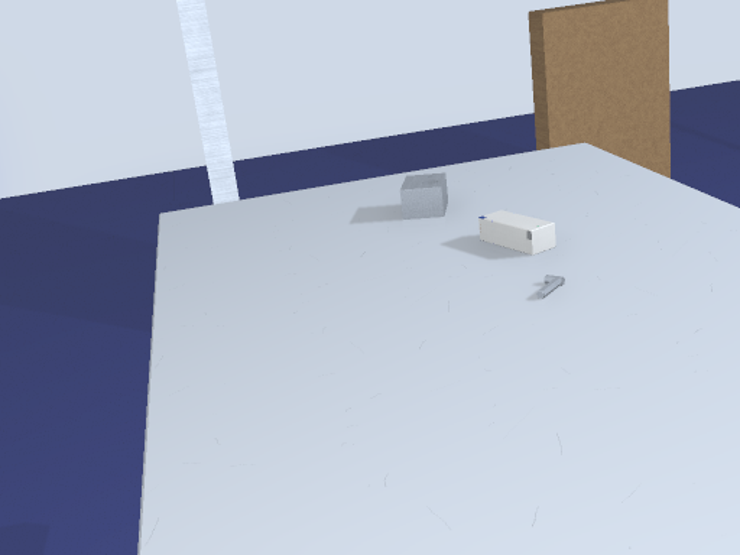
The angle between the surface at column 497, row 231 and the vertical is 0°.
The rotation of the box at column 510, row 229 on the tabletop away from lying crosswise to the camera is 56°.
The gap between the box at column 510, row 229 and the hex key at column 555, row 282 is 73 mm.
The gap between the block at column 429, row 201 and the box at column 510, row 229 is 100 mm.
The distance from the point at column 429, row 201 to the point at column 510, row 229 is 160 mm.
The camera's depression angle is 20°.
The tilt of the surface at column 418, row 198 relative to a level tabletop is 90°.
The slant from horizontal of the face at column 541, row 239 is 90°.
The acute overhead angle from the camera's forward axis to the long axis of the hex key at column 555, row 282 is 39°.
